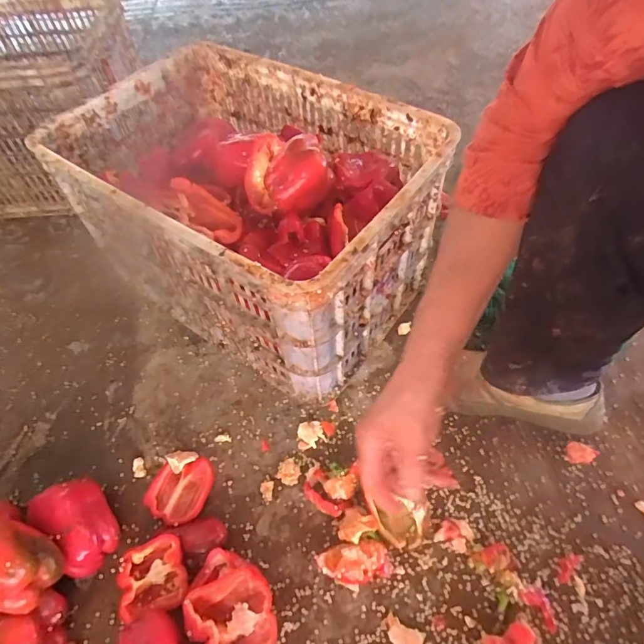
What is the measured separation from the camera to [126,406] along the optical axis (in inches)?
27.26

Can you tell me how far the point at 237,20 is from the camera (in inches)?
58.11

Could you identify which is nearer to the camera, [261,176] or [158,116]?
[261,176]

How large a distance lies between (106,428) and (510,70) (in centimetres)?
67.3

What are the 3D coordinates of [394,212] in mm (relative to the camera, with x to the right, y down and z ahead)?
(82, -123, 500)

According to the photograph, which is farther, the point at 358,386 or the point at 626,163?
the point at 358,386

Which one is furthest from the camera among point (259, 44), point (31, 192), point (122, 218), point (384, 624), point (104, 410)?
point (259, 44)

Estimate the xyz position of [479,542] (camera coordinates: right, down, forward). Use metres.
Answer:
(0.198, 0.277, 0.557)

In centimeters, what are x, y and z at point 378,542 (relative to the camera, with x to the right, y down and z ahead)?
(7.0, 27.2, 54.9)

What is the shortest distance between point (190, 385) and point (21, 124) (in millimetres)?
523

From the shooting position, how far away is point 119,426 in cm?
67.2

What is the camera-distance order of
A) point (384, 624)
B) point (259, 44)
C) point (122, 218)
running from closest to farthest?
point (384, 624)
point (122, 218)
point (259, 44)

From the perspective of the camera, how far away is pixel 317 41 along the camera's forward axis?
4.623 ft

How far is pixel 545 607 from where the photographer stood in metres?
0.515

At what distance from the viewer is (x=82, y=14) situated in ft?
2.616

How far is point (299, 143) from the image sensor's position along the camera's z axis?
562 mm

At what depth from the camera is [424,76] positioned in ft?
4.203

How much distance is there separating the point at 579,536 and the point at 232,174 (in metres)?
0.667

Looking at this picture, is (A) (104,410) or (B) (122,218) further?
(A) (104,410)

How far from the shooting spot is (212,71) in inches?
30.21

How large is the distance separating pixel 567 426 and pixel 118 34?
0.953 meters

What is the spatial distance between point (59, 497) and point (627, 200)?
64.0 centimetres

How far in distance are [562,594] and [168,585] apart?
0.466 m
